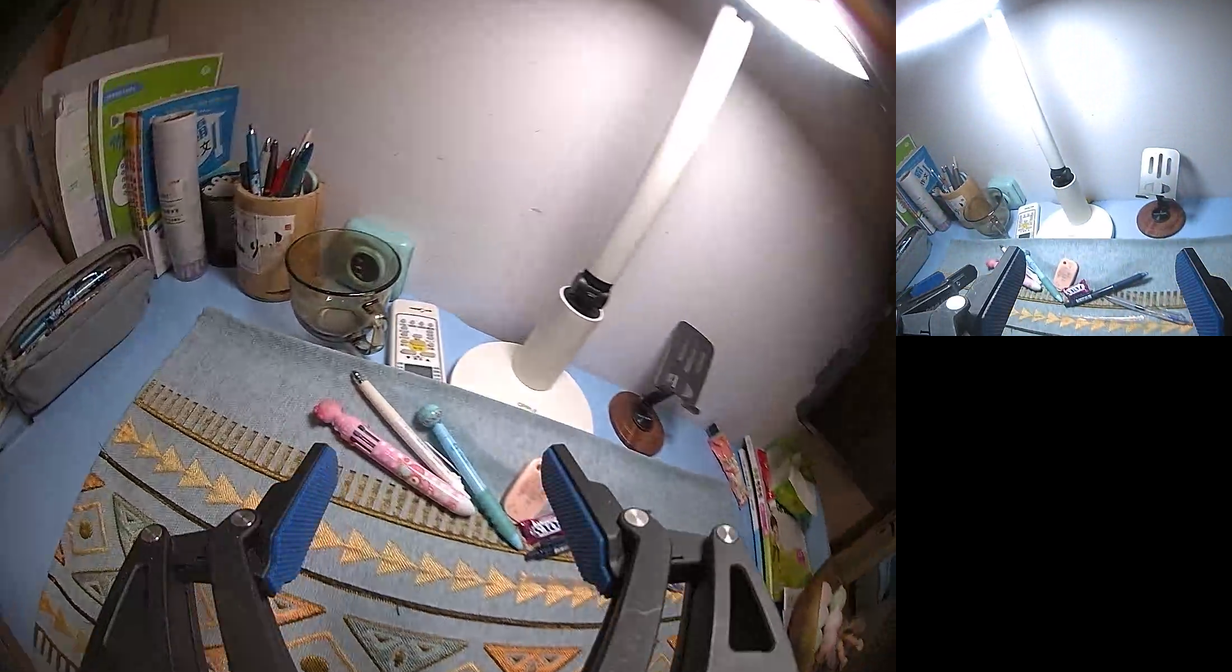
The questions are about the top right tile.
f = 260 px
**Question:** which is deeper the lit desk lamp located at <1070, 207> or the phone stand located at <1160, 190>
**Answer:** The lit desk lamp.

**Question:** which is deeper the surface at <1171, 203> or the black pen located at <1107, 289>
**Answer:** The surface at <1171, 203>.

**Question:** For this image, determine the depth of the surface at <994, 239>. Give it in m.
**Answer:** 0.540 meters.

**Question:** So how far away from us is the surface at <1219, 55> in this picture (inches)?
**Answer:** 11.7 inches.

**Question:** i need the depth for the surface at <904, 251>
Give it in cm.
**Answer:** 52.7 centimeters.

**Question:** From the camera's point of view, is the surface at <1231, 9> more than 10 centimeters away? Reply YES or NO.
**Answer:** YES.

